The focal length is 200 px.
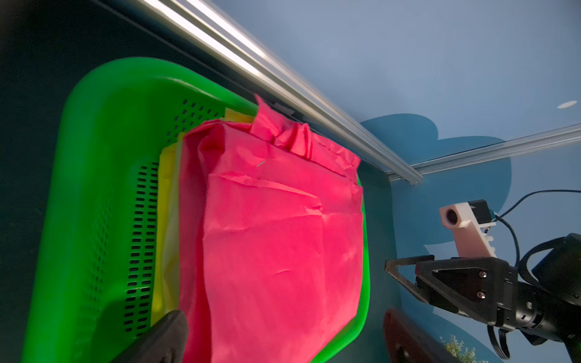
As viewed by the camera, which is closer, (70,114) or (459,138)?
(70,114)

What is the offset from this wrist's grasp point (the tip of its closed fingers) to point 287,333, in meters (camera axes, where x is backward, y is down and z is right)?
(-0.083, 0.068, -0.001)

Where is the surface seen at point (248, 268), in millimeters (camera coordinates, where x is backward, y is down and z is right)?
(-162, 60, -31)

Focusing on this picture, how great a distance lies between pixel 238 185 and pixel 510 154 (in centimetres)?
79.4

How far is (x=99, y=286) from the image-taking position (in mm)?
169

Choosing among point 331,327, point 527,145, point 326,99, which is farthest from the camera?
point 527,145

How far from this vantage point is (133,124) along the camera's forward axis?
0.18 meters

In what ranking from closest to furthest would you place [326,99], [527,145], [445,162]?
[326,99]
[527,145]
[445,162]

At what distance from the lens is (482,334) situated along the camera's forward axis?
1.899 ft

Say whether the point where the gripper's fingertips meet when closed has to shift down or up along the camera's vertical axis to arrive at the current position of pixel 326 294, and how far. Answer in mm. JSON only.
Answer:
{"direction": "down", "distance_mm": 58}

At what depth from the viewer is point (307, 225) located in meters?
0.21

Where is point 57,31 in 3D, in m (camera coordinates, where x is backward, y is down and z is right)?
(-0.185, -0.135, -0.210)

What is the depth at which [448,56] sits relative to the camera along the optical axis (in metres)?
0.32

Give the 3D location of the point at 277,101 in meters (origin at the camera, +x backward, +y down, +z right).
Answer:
(-0.346, -0.139, -0.017)

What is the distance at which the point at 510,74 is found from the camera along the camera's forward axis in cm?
35.3

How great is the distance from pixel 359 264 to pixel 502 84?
417mm

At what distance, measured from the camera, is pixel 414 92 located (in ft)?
1.30

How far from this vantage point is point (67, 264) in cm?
11.2

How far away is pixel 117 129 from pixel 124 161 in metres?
0.04

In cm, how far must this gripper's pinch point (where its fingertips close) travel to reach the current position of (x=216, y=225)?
7.7

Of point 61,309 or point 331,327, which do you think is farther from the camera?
point 331,327

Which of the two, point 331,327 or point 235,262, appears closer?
point 235,262

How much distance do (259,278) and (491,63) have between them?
47.4 centimetres

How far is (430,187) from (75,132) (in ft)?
2.81

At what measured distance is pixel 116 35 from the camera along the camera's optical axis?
0.708ft

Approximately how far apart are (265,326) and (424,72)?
42.9 cm

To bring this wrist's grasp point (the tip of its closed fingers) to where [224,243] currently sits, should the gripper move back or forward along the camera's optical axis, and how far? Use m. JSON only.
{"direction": "forward", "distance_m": 0.055}
